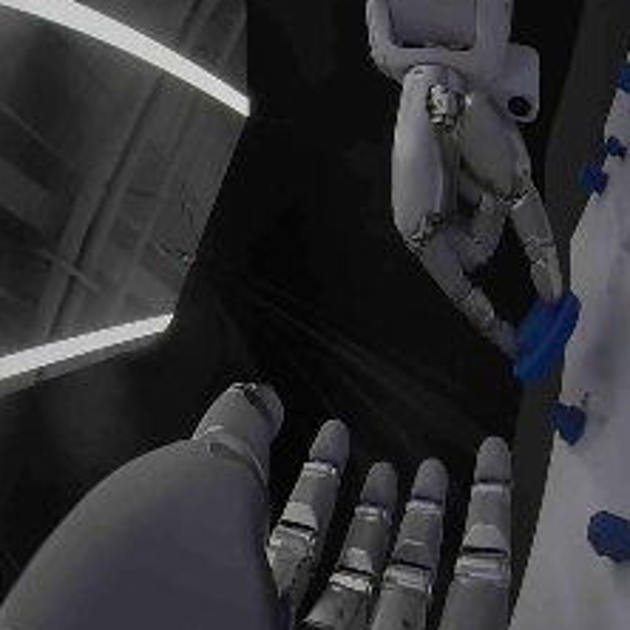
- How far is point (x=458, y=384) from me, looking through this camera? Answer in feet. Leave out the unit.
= 3.8
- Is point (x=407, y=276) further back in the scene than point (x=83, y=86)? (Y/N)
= N.
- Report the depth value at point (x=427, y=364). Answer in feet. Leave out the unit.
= 3.9
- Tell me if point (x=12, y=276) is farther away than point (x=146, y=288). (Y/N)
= N.
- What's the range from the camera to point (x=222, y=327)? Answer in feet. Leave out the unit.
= 4.4
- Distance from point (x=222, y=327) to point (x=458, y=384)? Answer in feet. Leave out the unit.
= 2.6
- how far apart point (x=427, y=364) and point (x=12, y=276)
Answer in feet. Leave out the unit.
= 7.0
